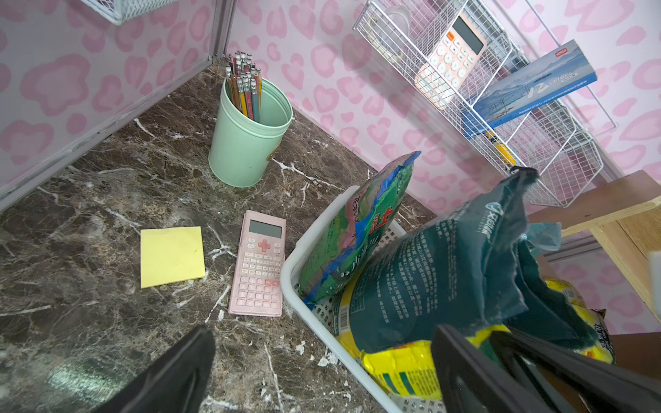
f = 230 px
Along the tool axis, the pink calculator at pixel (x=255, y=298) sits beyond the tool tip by 7.7 inches.
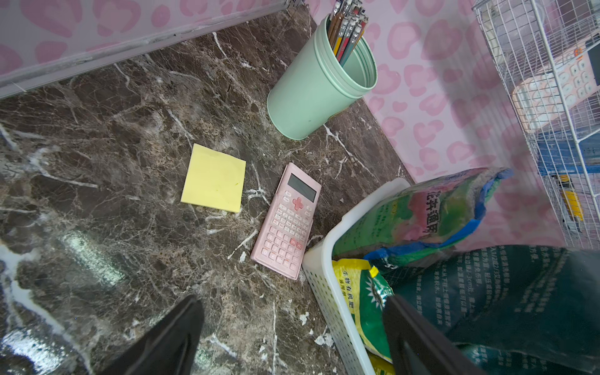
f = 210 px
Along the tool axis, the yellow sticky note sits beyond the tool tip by 7.7 inches.
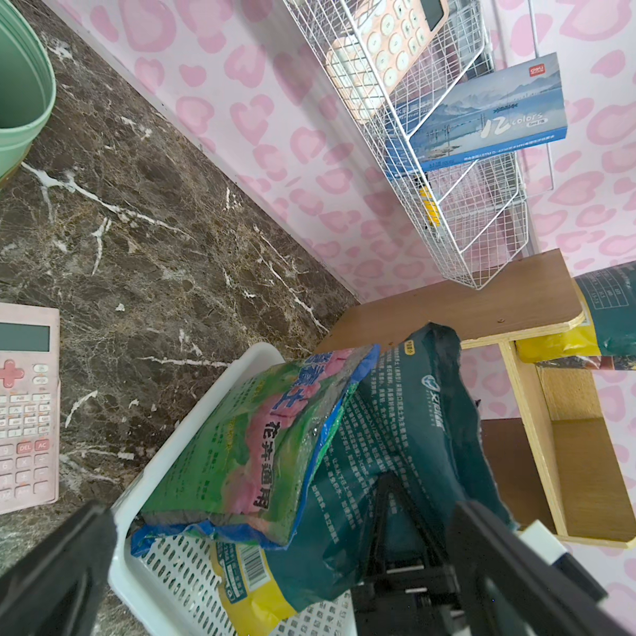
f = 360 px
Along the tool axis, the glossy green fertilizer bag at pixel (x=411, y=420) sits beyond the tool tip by 5.7 inches.
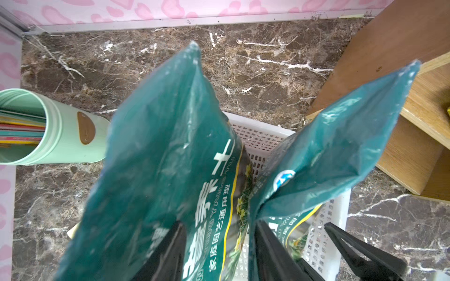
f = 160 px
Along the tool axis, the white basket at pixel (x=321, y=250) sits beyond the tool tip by 4.3 inches.
